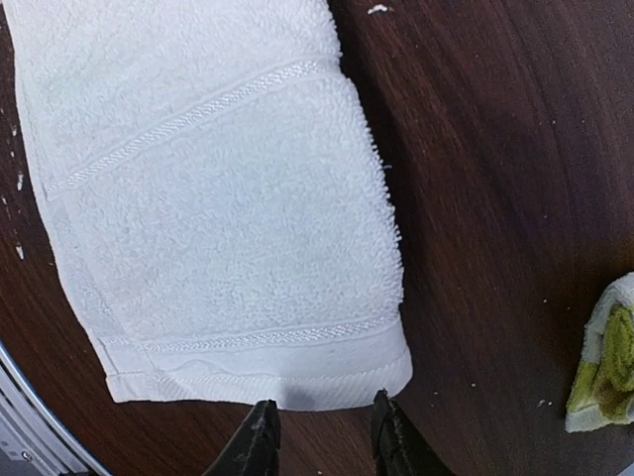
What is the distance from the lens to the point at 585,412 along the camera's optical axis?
0.124m

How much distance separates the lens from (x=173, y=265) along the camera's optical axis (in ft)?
0.344

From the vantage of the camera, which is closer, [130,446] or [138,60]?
[138,60]

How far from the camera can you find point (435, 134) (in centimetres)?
10.2

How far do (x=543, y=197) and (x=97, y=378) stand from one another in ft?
0.692

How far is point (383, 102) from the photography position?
10.0 cm

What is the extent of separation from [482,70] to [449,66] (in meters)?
0.013

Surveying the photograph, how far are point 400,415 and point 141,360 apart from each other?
0.343 ft

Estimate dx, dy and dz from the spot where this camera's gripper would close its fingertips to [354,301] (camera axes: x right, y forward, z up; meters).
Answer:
(0.008, 0.002, 0.036)

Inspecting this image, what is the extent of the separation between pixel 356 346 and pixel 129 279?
83 millimetres

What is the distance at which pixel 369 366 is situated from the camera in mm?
100

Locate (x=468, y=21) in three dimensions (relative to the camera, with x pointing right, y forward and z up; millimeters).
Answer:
(50, 92, 74)

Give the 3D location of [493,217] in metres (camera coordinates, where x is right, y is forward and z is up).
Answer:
(0.061, 0.109, 0.007)

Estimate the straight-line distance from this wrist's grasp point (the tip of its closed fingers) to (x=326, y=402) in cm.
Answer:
1.5

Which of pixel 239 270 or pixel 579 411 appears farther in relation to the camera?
pixel 579 411

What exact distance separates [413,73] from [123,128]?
0.320 ft

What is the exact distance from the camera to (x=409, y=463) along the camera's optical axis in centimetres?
5.8

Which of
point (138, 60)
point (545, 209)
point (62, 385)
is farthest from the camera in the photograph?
point (62, 385)

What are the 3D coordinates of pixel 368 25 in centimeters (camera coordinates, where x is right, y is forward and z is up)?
(1.5, 9.4, 6.8)

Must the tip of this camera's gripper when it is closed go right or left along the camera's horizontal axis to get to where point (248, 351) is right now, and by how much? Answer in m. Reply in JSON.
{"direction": "left", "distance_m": 0.027}

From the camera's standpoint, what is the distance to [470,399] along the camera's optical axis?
130mm

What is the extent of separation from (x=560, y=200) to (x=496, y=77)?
5.3cm

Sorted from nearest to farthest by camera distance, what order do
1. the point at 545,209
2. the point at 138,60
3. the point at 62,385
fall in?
the point at 138,60 < the point at 545,209 < the point at 62,385

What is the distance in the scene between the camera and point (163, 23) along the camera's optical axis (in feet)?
0.276

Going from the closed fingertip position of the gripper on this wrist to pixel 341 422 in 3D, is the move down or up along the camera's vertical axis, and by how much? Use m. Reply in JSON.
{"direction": "down", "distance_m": 0.027}

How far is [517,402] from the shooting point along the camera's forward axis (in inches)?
5.19
